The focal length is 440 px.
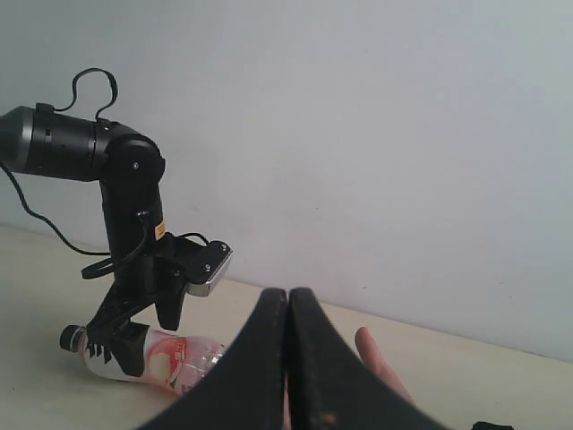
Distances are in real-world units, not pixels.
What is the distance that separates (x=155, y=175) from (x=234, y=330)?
33.8 cm

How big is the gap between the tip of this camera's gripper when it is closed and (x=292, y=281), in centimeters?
67.1

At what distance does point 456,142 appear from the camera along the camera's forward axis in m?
0.628

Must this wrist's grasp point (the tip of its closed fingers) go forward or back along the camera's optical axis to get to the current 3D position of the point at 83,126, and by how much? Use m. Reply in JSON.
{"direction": "forward", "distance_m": 0.255}

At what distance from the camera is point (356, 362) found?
8.1cm

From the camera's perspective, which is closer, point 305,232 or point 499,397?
point 499,397

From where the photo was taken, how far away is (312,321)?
9.6 cm

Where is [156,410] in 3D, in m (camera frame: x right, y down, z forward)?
(-0.143, 0.236, 0.493)

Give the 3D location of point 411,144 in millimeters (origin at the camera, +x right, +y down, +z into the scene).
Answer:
(186, -77, 650)

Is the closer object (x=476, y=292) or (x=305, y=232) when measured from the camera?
(x=476, y=292)

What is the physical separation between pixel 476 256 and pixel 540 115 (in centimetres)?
21.4

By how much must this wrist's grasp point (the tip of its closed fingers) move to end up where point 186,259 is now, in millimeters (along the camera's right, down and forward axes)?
(-99, 31, 328)

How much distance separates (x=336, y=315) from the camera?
2.376 feet

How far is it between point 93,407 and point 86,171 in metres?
0.282

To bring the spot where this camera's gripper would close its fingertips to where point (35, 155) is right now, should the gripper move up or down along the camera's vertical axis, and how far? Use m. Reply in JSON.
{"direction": "up", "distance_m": 0.065}

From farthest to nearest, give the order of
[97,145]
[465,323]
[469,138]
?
[465,323] → [469,138] → [97,145]

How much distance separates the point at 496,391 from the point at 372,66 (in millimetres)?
467

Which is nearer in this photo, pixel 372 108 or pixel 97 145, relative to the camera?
pixel 97 145

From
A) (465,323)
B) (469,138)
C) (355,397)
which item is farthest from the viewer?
(465,323)

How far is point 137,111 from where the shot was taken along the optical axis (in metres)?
0.813

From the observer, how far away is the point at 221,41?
721 mm

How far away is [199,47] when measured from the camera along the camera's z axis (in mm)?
738

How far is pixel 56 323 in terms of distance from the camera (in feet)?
2.111

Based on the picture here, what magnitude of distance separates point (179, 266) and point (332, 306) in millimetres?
384

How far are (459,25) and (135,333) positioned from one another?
55.4 cm

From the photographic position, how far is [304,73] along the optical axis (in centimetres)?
68.2

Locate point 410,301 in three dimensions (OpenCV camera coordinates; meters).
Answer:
(0.201, 0.167, 0.711)
